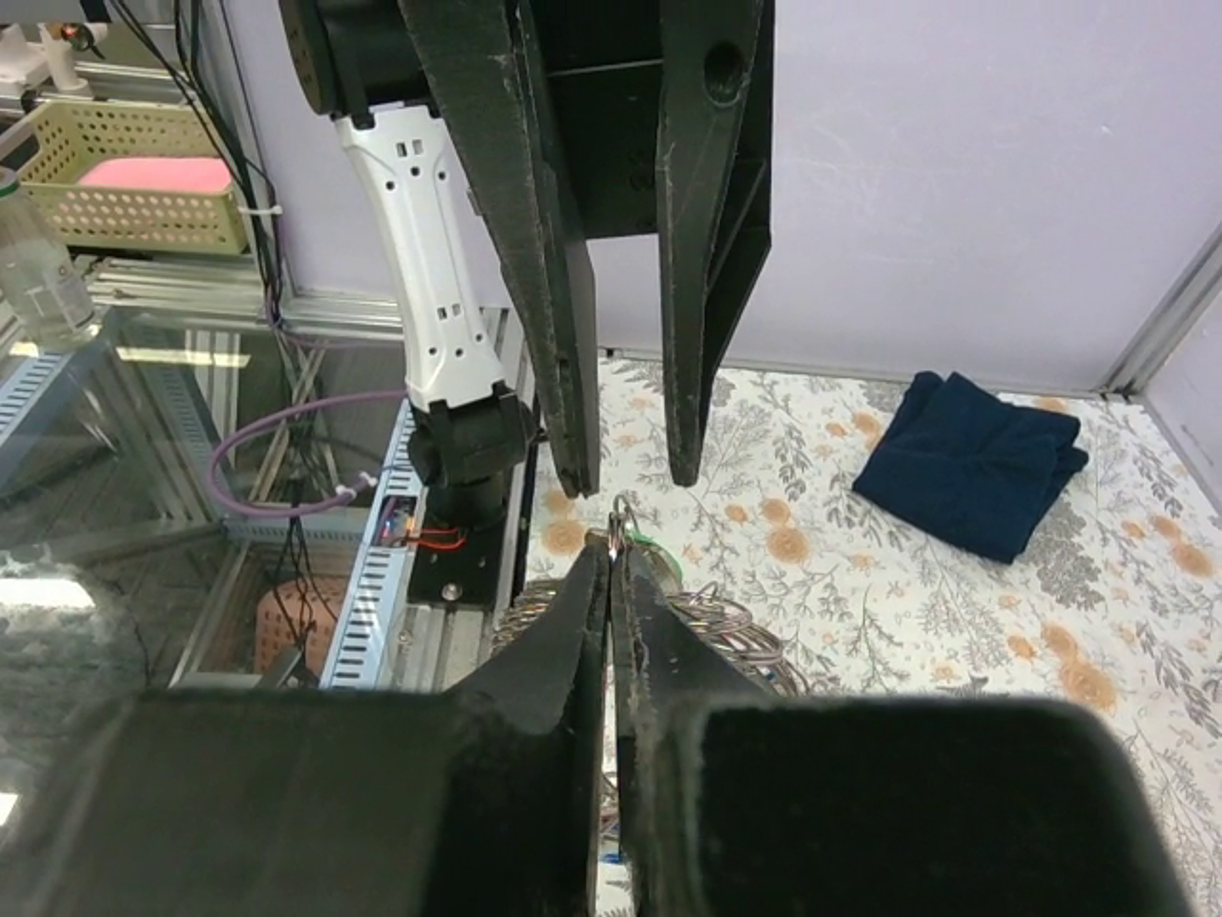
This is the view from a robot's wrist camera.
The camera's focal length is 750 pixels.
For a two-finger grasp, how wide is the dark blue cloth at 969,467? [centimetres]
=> 17.1 centimetres
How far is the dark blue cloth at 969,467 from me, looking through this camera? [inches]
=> 28.3 inches
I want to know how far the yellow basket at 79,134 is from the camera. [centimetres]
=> 98.9 centimetres
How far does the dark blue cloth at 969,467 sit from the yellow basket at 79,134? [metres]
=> 1.181 metres
